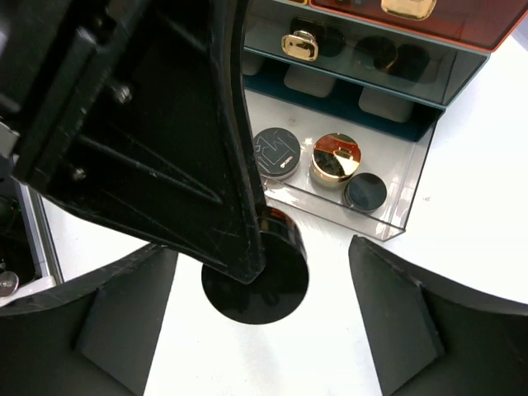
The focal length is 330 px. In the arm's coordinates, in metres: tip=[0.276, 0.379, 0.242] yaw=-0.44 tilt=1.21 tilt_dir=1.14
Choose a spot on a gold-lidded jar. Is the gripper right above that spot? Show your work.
Gold-lidded jar: at (334, 160)
Where the gripper would land: (261, 242)
Error right in the picture ≈ 0.073 m
Error up in the picture ≈ 0.133 m
Picture right, in the arm's axes = (cos(yaw), sin(yaw)) = (cos(-0.44), sin(-0.44)) = (0.905, -0.426)
Picture up, in the arm's axes = (-sin(yaw), cos(yaw)) = (0.426, 0.905)
Move = error right · picture right + error up · picture up = 0.073 · (0.905, -0.426) + 0.133 · (0.426, 0.905) = (0.123, 0.089) m
Target = tip + move = (0.276, 0.379) + (0.123, 0.089) = (0.399, 0.468) m
Distance to move = √(0.123² + 0.089²) = 0.152 m
Lined up (within 0.02 m)? 0.152 ≥ 0.02, so no
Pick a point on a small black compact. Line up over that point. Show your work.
Small black compact: at (365, 191)
Where the gripper would land: (261, 242)
Error right in the picture ≈ 0.108 m
Error up in the picture ≈ 0.099 m
Picture right, in the arm's axes = (cos(yaw), sin(yaw)) = (cos(-0.44), sin(-0.44)) = (0.905, -0.426)
Picture up, in the arm's axes = (-sin(yaw), cos(yaw)) = (0.426, 0.905)
Move = error right · picture right + error up · picture up = 0.108 · (0.905, -0.426) + 0.099 · (0.426, 0.905) = (0.140, 0.044) m
Target = tip + move = (0.276, 0.379) + (0.140, 0.044) = (0.416, 0.423) m
Distance to move = √(0.140² + 0.044²) = 0.147 m
Lined up already (within 0.02 m)? 0.147 ≥ 0.02, so no
